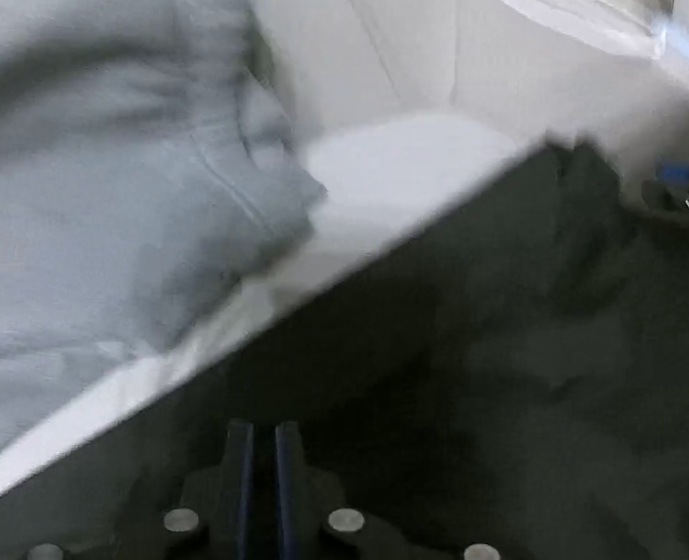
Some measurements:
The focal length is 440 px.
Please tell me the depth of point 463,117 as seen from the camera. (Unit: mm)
about 467 millimetres
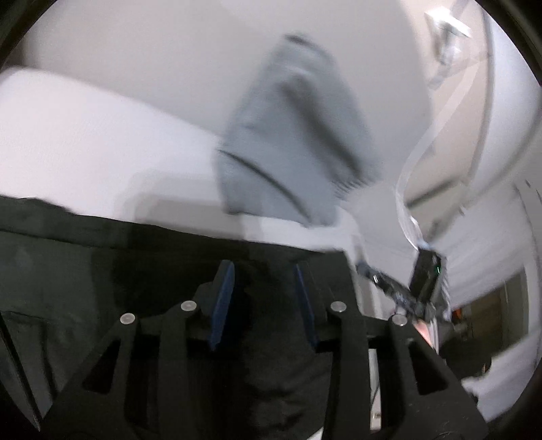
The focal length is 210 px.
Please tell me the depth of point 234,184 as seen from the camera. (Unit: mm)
about 264 millimetres
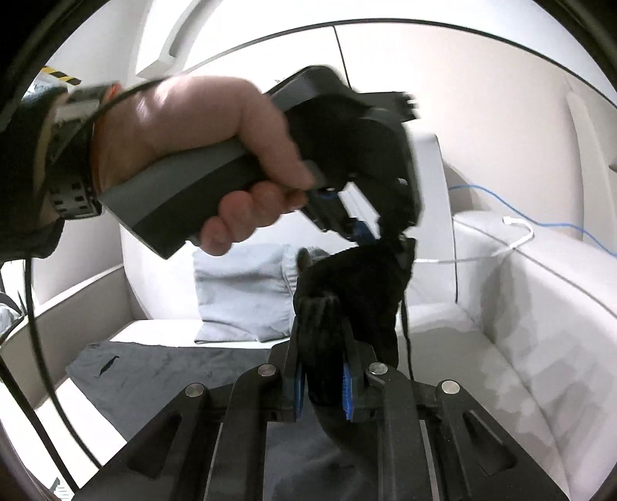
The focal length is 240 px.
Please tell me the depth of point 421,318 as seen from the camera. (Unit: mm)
about 432 millimetres
